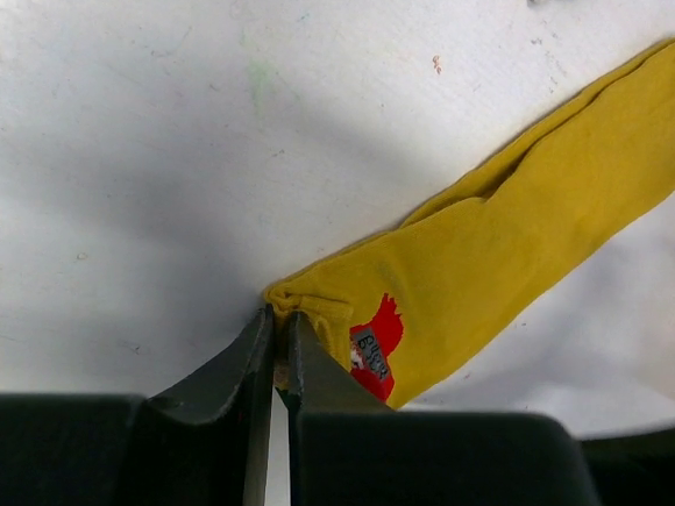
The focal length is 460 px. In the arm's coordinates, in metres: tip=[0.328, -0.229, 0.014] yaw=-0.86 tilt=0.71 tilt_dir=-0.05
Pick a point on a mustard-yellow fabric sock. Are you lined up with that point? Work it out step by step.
Mustard-yellow fabric sock: at (402, 306)
Where the gripper would land if lowered vertically: (274, 312)
Offset right in the picture: about 0.046 m
Offset up in the picture: about -0.004 m
Picture right, in the arm's axes = (cos(yaw), sin(yaw)) = (cos(-0.86), sin(-0.86)) = (0.652, -0.758)
Picture up, in the arm's axes = (-sin(yaw), cos(yaw)) = (0.758, 0.652)
Move = offset right * picture right + offset up * picture up = 0.046 * (0.652, -0.758) + (-0.004) * (0.758, 0.652) = (0.027, -0.037) m
Goal = tip + move = (0.328, -0.229) + (0.027, -0.037) = (0.355, -0.266) m
Length of the move = sqrt(0.027^2 + (-0.037)^2) = 0.046 m
Lined up (within 0.02 m)? 0.046 >= 0.02, so no
